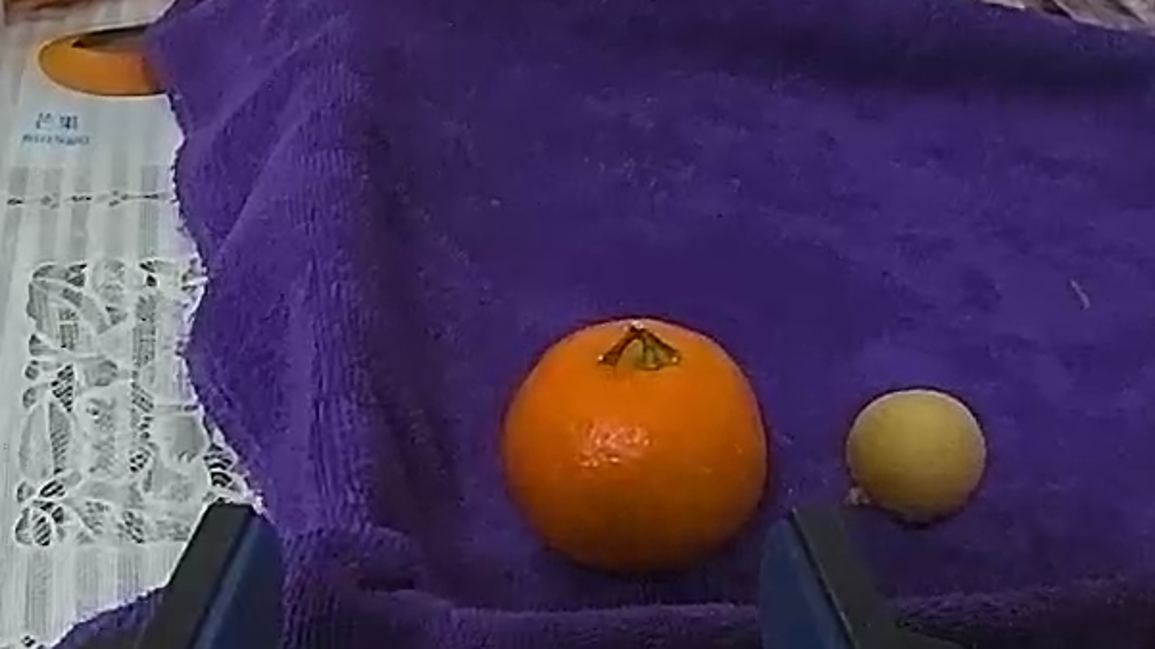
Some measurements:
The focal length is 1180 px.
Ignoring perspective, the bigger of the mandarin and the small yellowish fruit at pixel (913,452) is the mandarin.
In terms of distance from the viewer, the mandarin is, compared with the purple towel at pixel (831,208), closer.
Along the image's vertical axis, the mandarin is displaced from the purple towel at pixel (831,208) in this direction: down.
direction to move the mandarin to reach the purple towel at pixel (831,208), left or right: right
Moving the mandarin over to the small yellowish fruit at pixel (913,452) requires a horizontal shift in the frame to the right.
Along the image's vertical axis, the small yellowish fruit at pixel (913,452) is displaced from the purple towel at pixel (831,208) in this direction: down.
